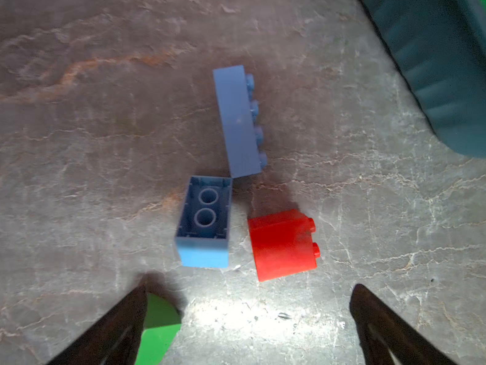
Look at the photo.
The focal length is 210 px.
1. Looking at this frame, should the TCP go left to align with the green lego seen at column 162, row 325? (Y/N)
Y
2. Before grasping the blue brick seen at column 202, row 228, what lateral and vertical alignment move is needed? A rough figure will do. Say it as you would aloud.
left by three centimetres, up by zero centimetres
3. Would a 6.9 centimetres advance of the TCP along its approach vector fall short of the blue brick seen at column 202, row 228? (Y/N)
N
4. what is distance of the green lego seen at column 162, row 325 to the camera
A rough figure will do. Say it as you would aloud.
fourteen centimetres
